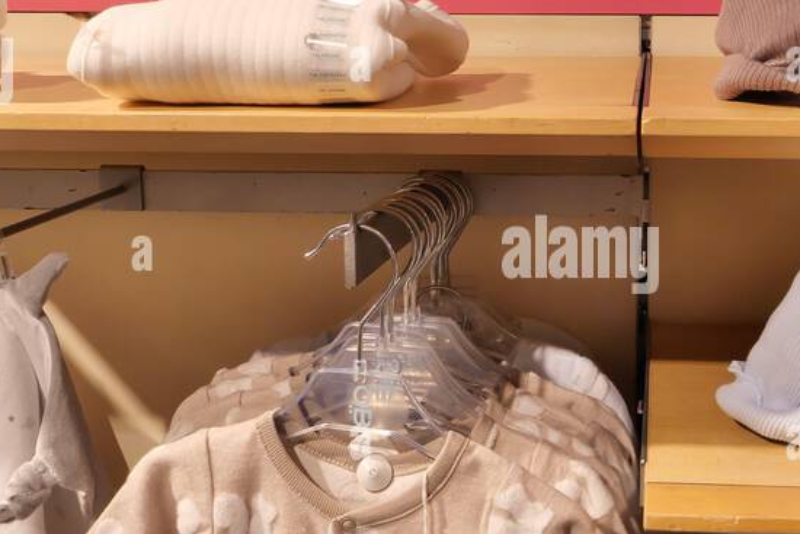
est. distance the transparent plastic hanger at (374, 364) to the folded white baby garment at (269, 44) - 20.5 cm.
